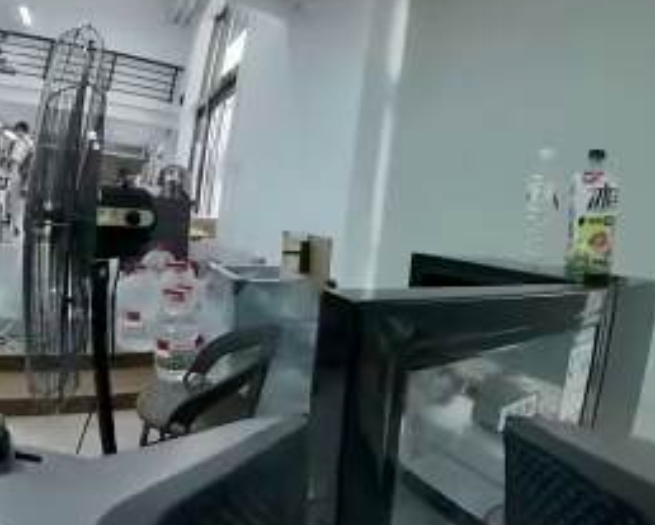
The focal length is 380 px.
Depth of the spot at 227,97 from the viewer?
Looks like 17.4 feet.

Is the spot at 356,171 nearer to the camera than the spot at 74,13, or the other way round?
Should be the spot at 356,171.

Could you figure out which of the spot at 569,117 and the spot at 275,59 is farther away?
I think the spot at 275,59.

